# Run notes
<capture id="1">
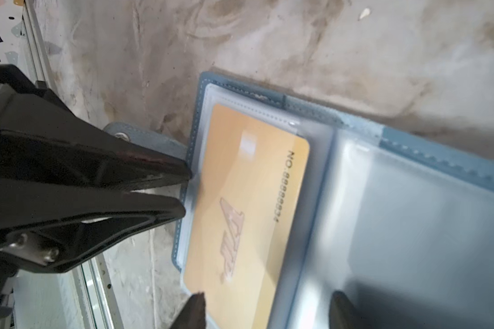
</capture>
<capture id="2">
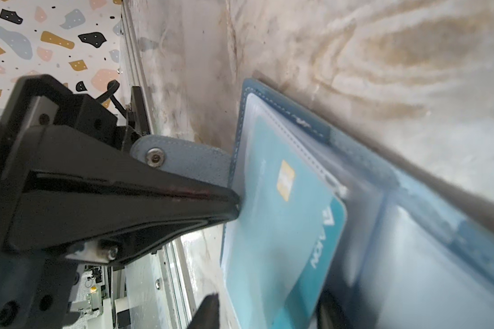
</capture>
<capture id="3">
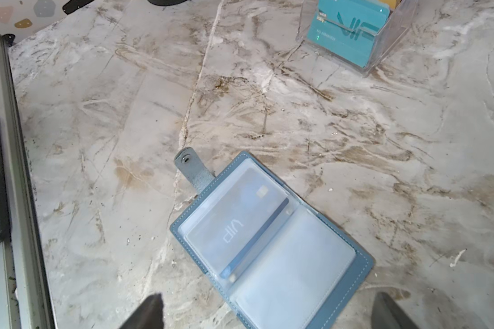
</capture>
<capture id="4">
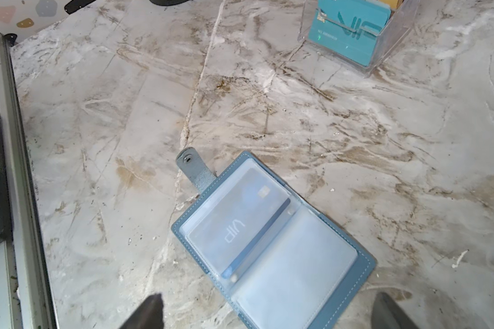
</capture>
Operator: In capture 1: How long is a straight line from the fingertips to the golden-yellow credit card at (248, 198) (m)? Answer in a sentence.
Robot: The gap is 0.037 m.
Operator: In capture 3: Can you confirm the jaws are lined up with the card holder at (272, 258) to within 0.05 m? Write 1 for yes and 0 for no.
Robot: 0
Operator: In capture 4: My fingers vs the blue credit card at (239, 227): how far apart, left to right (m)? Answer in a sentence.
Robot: My estimate is 0.022 m to the left.
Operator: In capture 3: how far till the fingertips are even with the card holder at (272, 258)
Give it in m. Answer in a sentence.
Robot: The card holder at (272, 258) is 0.121 m ahead.
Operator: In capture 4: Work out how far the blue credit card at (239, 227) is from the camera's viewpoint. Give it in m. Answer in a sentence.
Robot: It's 0.272 m away.
